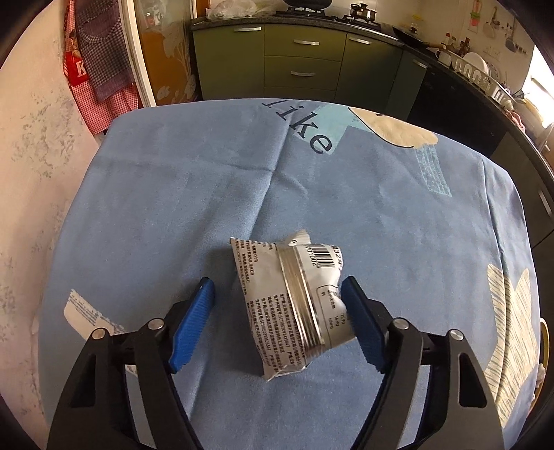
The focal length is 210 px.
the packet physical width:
4.6 cm
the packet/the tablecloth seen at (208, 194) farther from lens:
The tablecloth
